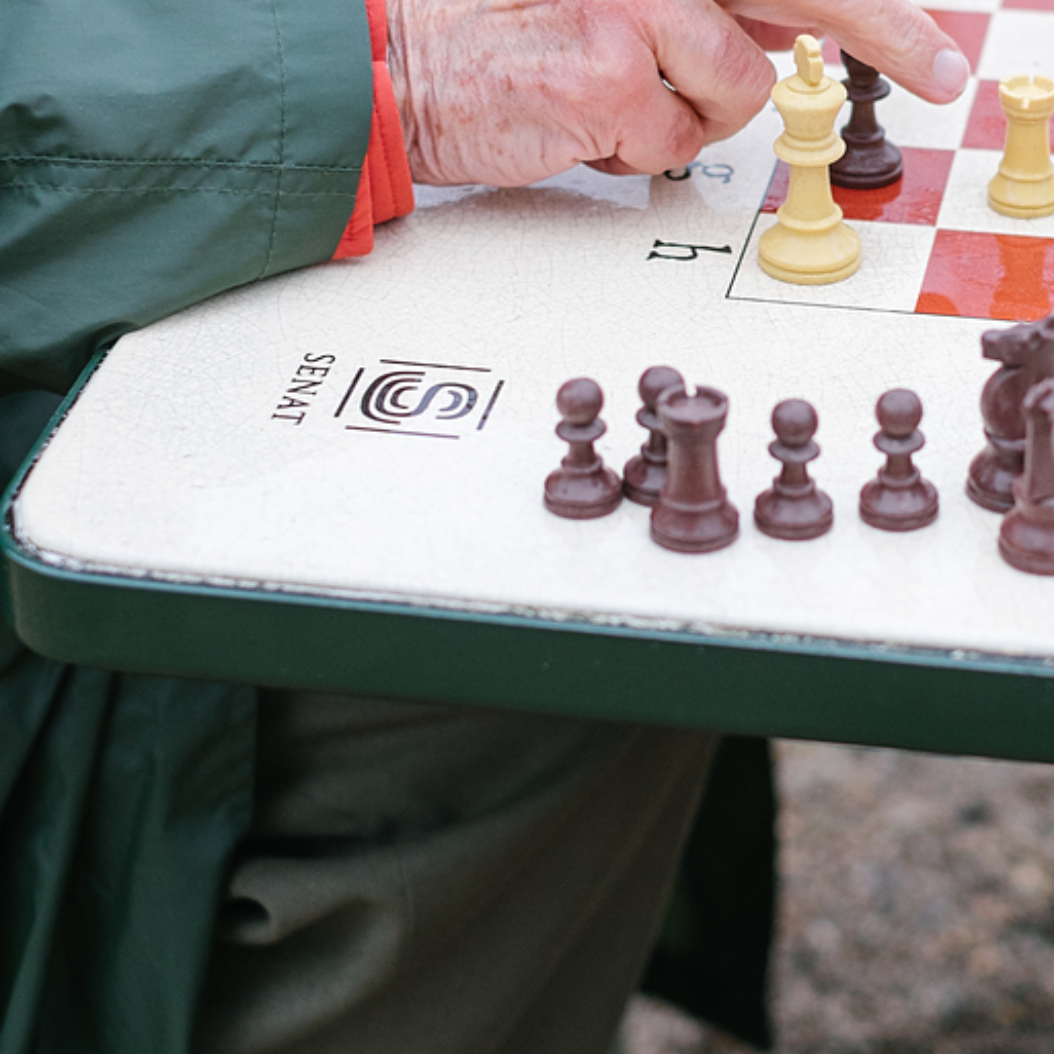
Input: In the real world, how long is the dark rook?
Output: Tip to tip, the dark rook measures about 4.2 centimetres.
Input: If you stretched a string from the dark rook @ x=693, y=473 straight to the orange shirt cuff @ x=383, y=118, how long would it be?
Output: Between the dark rook @ x=693, y=473 and the orange shirt cuff @ x=383, y=118, the distance is 17.6 centimetres.
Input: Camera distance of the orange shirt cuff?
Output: In camera coordinates, the orange shirt cuff has a depth of 98.2 centimetres.
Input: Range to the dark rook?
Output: The scene depth at the dark rook is 86.6 centimetres.
